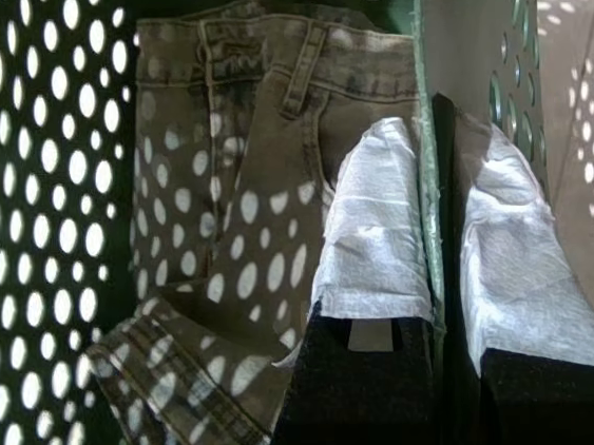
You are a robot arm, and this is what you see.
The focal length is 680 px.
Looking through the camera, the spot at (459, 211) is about 0.097 m away.
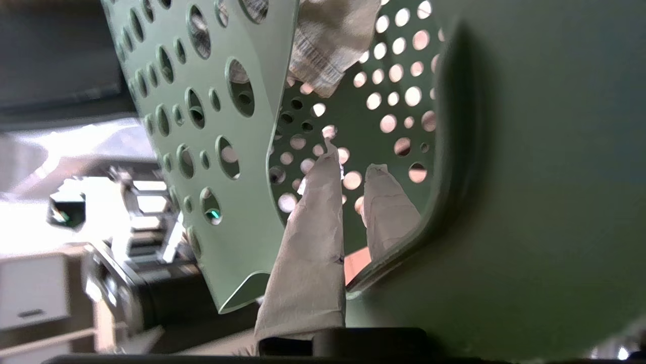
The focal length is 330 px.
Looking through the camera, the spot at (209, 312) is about 0.461 m away.
